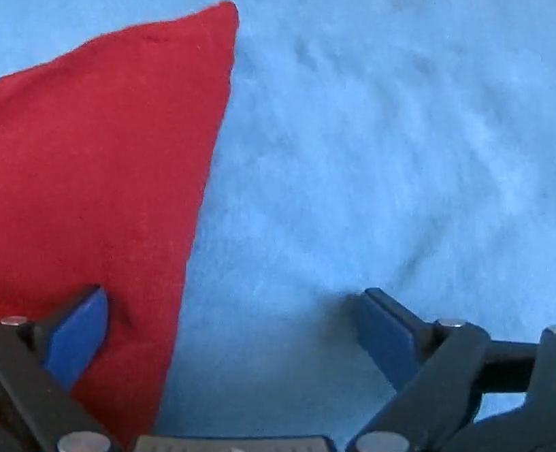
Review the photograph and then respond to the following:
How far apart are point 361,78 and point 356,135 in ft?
0.149

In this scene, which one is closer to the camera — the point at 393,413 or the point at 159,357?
the point at 393,413

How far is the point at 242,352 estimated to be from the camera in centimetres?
15.2

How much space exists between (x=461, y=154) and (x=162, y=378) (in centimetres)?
14.1

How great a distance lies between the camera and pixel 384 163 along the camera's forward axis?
199 millimetres

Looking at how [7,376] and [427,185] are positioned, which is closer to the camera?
[7,376]

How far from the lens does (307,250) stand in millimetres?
175

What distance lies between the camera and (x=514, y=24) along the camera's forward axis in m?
0.259

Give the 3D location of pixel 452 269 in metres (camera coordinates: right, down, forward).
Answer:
(0.058, 0.015, 0.161)

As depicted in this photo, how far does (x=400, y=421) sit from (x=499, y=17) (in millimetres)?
276

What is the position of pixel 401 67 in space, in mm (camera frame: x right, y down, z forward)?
(64, -79, 245)

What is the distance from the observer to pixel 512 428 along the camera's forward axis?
0.201 feet

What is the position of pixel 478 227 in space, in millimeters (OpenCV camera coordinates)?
(71, 1, 171)

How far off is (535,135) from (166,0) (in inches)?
11.18

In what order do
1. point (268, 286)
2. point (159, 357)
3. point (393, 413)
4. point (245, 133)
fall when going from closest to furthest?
1. point (393, 413)
2. point (159, 357)
3. point (268, 286)
4. point (245, 133)

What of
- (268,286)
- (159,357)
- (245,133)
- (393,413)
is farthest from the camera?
(245,133)

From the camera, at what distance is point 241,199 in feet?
0.638

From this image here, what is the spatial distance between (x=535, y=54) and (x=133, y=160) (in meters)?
0.212

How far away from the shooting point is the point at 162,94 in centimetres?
19.2

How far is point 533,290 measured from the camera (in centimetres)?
15.0

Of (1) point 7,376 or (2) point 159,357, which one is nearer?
(1) point 7,376

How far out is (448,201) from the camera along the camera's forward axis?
18.1 centimetres

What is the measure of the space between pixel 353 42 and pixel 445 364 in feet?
0.731
